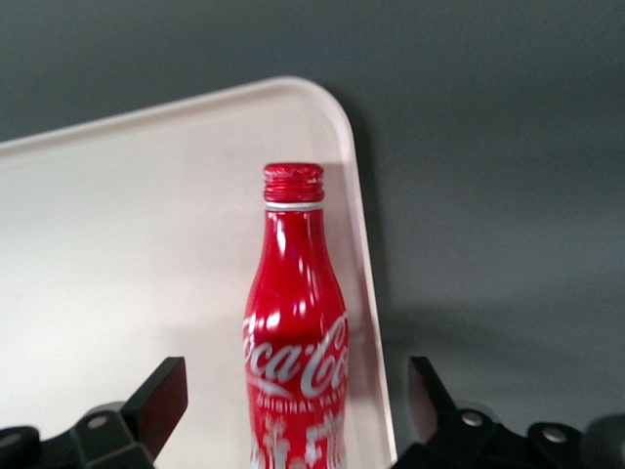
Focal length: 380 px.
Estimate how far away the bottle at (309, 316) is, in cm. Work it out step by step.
Real size ≈ 4.8 cm
Edge pixels: (245, 316), (346, 316)
Size in the image = 346 − 245 = 101 px
Depth = focal length × real size ÷ size in the image = 380 × 4.8 ÷ 101 = 18.1 cm
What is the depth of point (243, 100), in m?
0.211
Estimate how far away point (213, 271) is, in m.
0.230
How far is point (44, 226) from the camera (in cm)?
25.2
